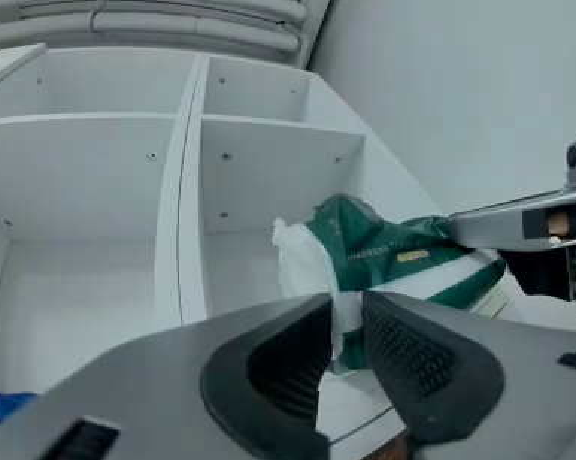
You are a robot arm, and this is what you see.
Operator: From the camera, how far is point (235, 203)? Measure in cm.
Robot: 38.8
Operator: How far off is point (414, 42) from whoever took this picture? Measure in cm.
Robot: 50.0
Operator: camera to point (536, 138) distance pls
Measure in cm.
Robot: 27.0
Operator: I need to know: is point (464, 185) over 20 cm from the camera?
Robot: Yes.
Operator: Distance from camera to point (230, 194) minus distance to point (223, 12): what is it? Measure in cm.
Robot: -48.8
